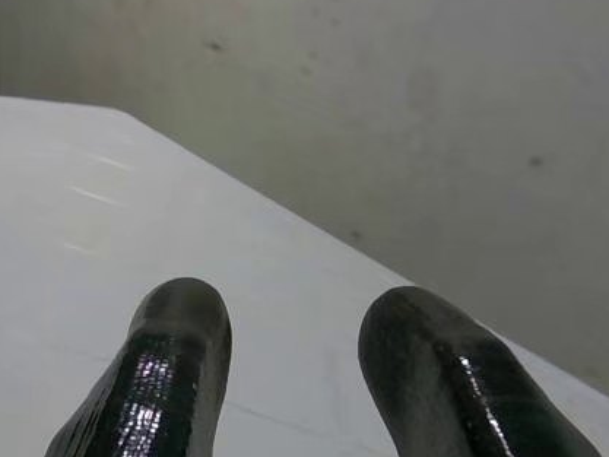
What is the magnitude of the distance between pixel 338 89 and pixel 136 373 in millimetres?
834

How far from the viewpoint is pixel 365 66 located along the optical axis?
84.7 cm

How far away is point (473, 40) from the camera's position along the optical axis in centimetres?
81.5

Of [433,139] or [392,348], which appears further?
[433,139]

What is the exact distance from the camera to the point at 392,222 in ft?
2.759

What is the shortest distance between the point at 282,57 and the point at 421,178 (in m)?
0.289

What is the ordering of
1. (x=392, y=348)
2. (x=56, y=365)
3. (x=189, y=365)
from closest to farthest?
(x=189, y=365) < (x=392, y=348) < (x=56, y=365)

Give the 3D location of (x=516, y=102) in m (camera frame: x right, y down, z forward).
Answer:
(0.280, -0.166, 0.817)

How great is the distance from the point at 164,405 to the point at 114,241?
0.397m

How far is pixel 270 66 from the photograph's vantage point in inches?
36.79

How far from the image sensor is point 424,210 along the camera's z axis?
2.710 ft

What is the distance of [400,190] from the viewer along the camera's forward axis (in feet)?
2.739

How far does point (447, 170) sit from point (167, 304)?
767 millimetres

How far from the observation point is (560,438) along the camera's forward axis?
0.212 feet

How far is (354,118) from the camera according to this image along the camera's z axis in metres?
0.857

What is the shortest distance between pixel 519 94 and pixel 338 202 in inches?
11.02

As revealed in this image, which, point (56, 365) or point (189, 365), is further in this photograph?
point (56, 365)

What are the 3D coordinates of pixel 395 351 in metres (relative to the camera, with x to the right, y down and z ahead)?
(0.014, 0.019, 0.091)

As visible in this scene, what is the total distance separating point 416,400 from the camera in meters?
0.082

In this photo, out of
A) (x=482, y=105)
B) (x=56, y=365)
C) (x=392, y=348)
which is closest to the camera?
(x=392, y=348)

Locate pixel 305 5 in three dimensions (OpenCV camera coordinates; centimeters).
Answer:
(0.2, -32.9, 89.2)

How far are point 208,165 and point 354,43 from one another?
28.3 centimetres

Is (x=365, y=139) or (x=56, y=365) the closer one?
(x=56, y=365)
